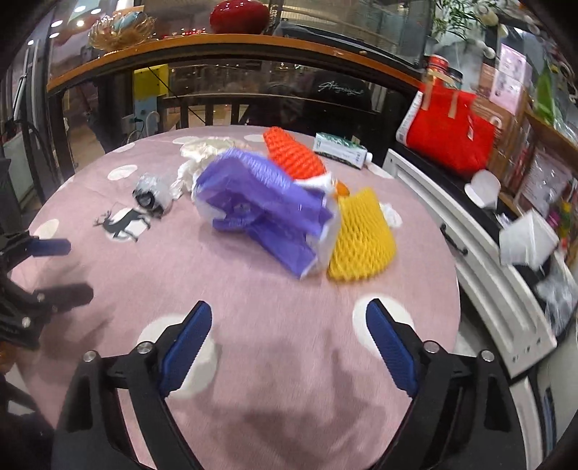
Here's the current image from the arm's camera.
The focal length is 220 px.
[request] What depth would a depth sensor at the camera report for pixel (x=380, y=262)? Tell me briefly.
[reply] Somewhere near 0.228 metres.
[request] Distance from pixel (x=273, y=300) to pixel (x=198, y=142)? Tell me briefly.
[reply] I get 0.213 metres.
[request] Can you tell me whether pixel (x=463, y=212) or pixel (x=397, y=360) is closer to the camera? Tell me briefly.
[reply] Pixel (x=397, y=360), it seems.
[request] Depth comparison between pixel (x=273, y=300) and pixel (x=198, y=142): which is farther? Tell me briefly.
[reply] I'd go with pixel (x=198, y=142).
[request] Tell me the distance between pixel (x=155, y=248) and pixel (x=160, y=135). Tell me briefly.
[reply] That's roughly 0.475 metres.
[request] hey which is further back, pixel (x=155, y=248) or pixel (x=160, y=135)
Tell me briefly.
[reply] That's pixel (x=160, y=135).
